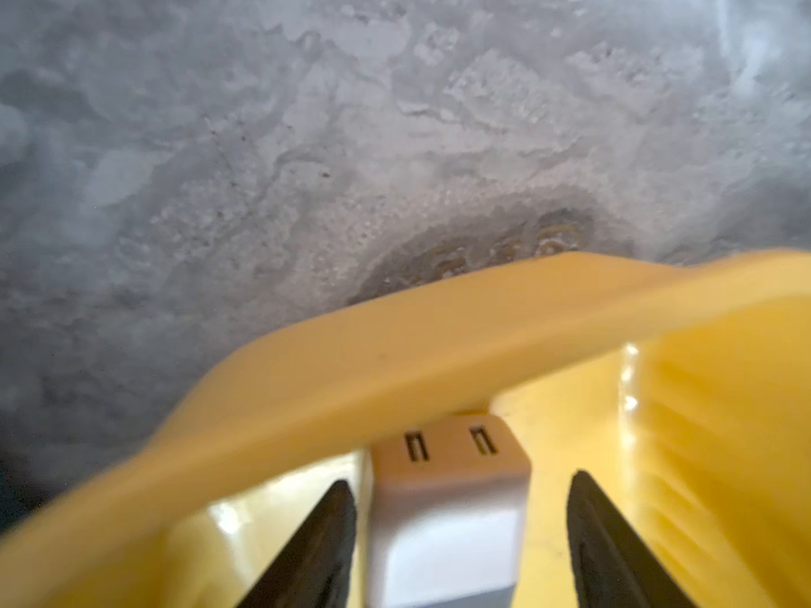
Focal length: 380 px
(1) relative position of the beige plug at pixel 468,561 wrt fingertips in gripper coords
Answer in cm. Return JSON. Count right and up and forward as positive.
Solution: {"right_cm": 0.1, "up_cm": -0.2, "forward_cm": -1.4}
